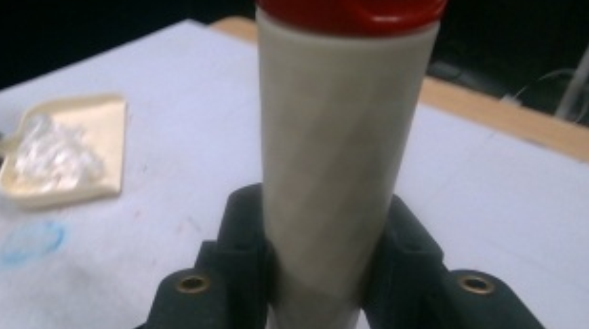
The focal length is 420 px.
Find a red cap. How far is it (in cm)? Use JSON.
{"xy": [336, 6], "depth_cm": 5.1}
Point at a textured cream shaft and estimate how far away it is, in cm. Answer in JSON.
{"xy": [342, 82], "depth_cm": 5.7}
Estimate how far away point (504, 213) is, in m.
0.338
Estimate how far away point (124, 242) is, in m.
0.332
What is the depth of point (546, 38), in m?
1.530
